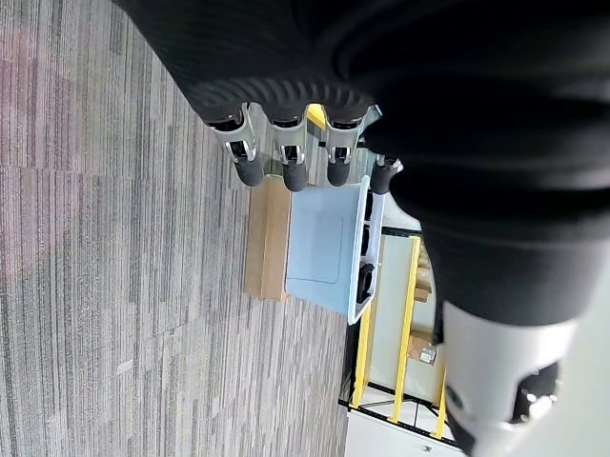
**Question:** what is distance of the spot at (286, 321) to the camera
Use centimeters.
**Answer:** 142.3 centimeters.

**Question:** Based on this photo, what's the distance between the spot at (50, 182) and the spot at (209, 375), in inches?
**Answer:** 28.3 inches.

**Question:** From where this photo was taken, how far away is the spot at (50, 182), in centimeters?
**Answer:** 53.6 centimeters.

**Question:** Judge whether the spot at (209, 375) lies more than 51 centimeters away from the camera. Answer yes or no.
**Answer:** Yes.

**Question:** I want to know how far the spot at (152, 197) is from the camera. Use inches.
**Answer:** 28.1 inches.

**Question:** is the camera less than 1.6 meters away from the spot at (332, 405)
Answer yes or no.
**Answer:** No.

